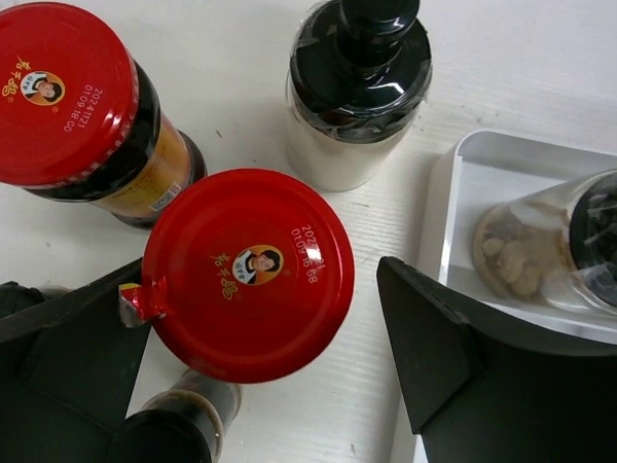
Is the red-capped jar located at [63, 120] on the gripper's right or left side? left
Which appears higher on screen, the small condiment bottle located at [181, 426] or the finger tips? the finger tips
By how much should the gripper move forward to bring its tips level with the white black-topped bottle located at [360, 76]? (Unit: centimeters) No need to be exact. 6
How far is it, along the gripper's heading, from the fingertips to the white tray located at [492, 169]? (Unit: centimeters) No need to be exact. 11
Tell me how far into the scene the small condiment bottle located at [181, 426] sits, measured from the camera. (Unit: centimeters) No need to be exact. 15
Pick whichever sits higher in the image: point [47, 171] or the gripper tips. point [47, 171]
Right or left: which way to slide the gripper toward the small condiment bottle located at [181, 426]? left
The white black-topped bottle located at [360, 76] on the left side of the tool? nope
